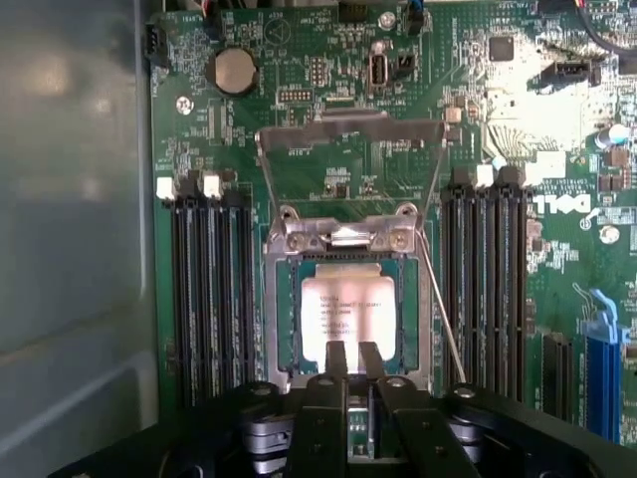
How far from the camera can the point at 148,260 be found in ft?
0.60

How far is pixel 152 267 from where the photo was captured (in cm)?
18.4

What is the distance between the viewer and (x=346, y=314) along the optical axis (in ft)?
0.57

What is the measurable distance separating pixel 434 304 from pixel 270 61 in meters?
0.14

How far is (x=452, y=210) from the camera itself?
177 millimetres

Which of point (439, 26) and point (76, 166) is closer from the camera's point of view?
point (76, 166)

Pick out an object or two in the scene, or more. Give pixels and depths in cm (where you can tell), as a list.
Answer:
- cpu cover [343, 236]: 17.7 cm
- thin wire lever [444, 315]

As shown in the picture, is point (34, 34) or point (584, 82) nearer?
point (34, 34)

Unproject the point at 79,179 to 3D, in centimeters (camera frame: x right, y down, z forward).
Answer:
(-8.3, -2.2, 13.5)

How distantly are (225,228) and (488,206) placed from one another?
0.391ft

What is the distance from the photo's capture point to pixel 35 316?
114 mm

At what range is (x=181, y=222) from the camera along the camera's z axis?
180 mm

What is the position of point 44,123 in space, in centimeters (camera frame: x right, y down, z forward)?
(-8.4, -3.7, 11.9)

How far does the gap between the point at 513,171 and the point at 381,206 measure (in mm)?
57

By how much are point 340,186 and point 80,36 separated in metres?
0.12

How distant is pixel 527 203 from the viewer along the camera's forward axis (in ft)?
0.58

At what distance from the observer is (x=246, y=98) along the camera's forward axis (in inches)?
7.15
